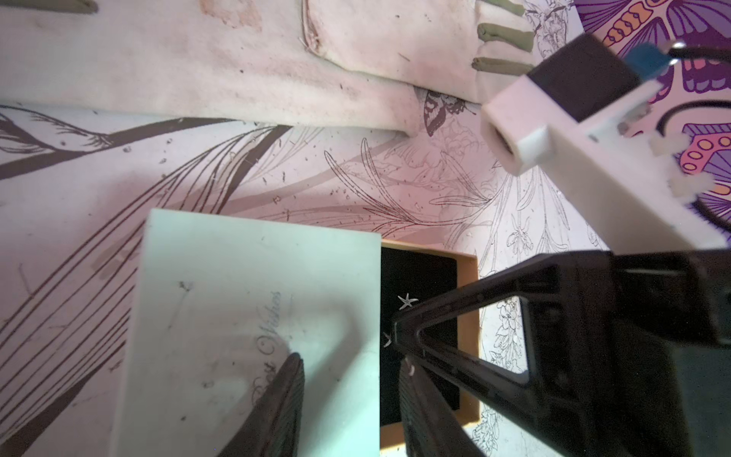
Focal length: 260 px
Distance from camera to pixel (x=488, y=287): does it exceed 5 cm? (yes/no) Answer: yes
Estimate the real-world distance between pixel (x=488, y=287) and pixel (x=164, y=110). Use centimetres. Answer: 15.9 cm
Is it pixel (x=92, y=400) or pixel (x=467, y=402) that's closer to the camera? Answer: pixel (x=92, y=400)
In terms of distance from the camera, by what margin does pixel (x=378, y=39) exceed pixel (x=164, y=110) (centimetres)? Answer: 5.7 cm
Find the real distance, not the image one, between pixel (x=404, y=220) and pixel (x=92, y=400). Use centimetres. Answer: 16.8 cm
